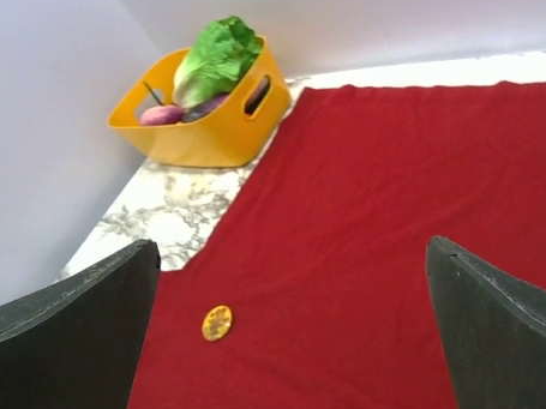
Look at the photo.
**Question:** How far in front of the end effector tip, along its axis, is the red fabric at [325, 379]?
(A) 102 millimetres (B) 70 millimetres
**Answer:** B

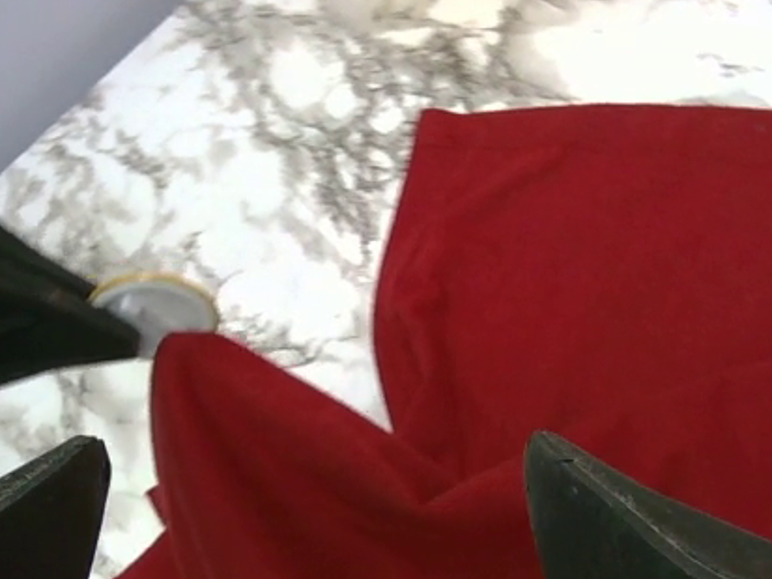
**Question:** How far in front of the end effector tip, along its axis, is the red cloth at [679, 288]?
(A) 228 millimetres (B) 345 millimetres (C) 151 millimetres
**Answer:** C

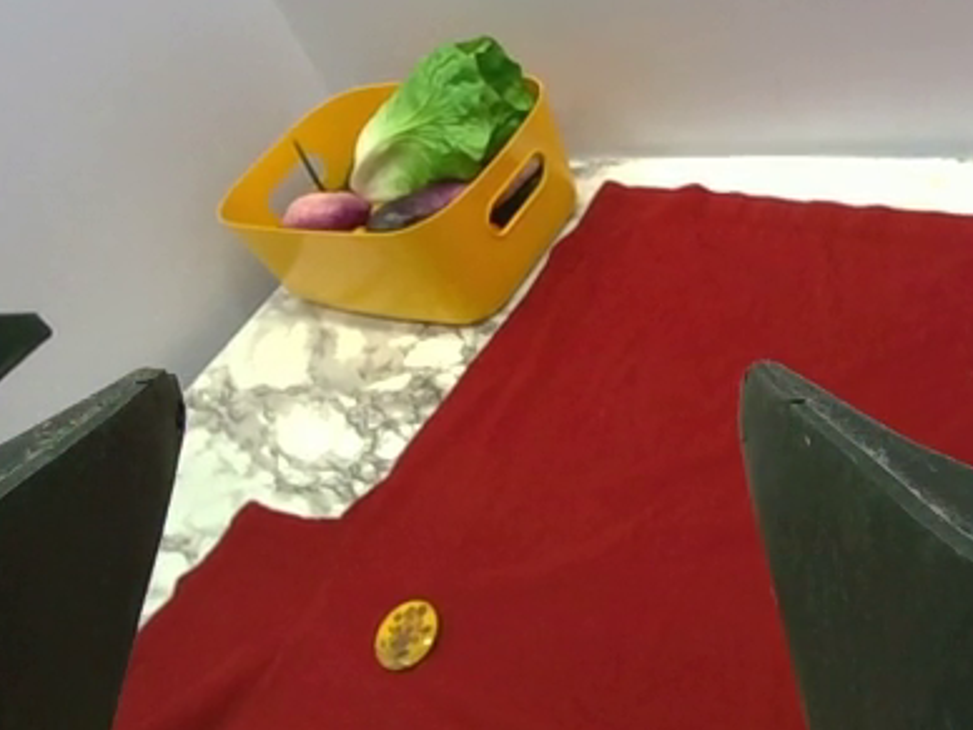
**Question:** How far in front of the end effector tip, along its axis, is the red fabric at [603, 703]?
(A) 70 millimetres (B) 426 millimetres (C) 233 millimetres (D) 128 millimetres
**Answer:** A

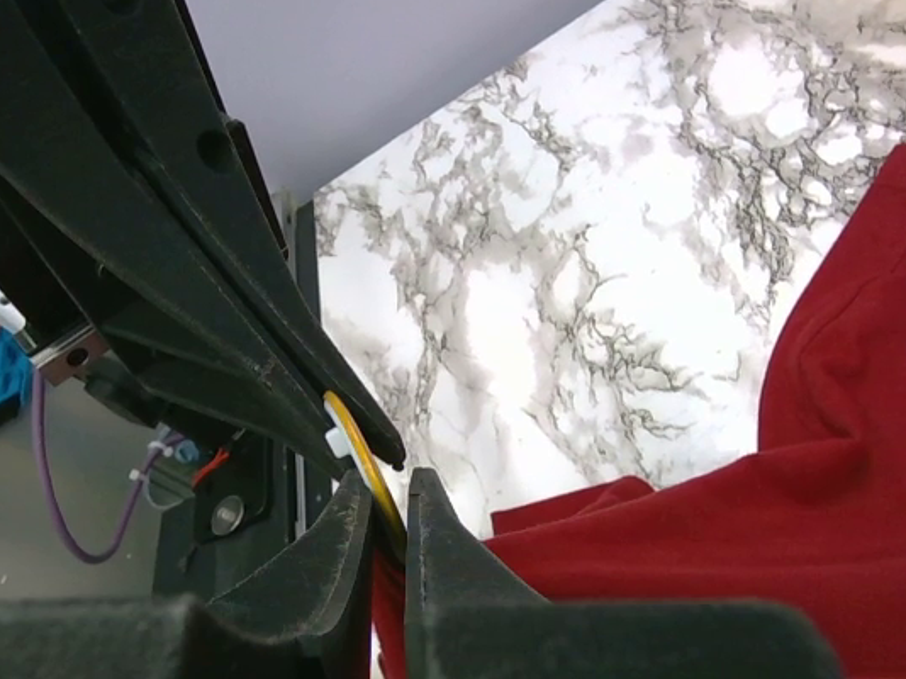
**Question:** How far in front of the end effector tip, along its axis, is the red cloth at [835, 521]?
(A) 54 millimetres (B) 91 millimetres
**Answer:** A

